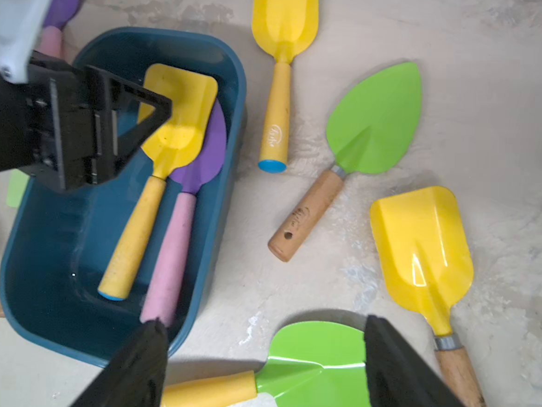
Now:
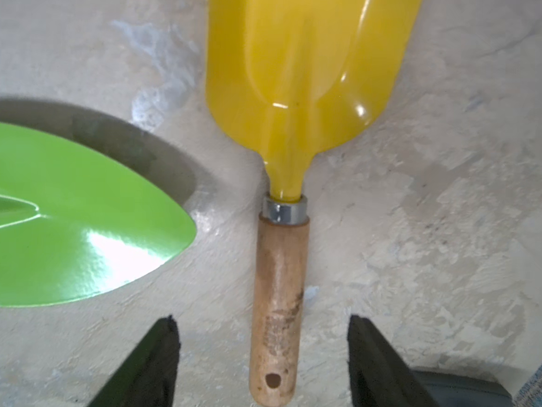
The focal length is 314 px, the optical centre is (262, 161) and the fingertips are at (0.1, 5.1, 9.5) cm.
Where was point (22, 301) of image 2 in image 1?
out of view
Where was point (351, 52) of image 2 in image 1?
[443, 251]
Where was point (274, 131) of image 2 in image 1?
[423, 298]
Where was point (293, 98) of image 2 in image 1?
[426, 280]
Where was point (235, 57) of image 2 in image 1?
[392, 269]
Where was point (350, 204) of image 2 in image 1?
[490, 336]
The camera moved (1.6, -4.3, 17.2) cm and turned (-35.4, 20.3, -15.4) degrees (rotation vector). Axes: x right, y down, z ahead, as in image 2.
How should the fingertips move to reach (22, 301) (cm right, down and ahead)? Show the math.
Same point in image 1: out of view, so can't triangulate
Depth by eye ≈ 12.9 cm
Right of the camera ≈ -9.9 cm
Down from the camera ≈ 5.4 cm
From the fingertips = (right, down, depth) - fingertips = (-9.9, 5.4, 12.9) - (0.1, 5.1, 9.5) = (-10.0, 0.3, 3.4) cm
Is that point where the fingertips would close? no
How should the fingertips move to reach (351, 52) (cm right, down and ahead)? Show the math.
Same point in image 1: (443, 251)
Lens distortion: small, but non-square pixels can throw off triangulation
Depth by eye ≈ 11.6 cm
Right of the camera ≈ 3.3 cm
Down from the camera ≈ -3.8 cm
From the fingertips = (right, down, depth) - fingertips = (3.3, -3.8, 11.6) - (0.1, 5.1, 9.5) = (3.2, -8.9, 2.1) cm
Is that point where the fingertips would close? no
